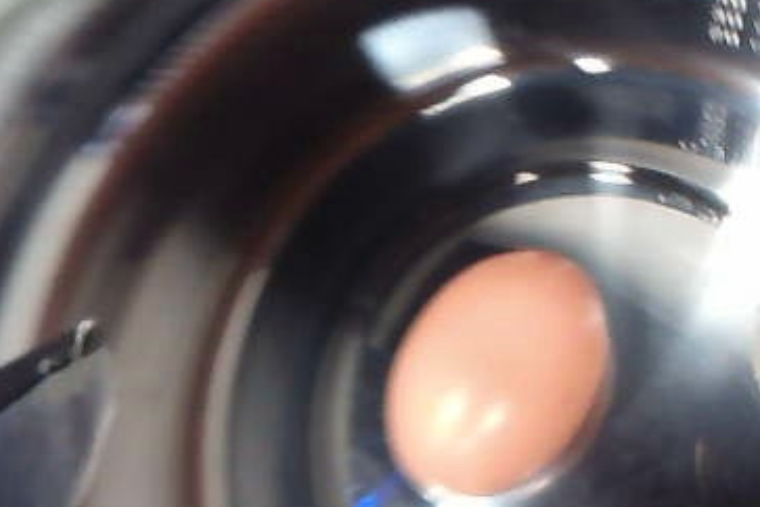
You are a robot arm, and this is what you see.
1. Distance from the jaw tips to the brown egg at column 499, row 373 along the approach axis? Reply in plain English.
The forward offset of the brown egg at column 499, row 373 from the gripper's fingertips along the approach axis is 2.1 inches.
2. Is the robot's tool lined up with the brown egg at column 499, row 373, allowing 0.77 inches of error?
No
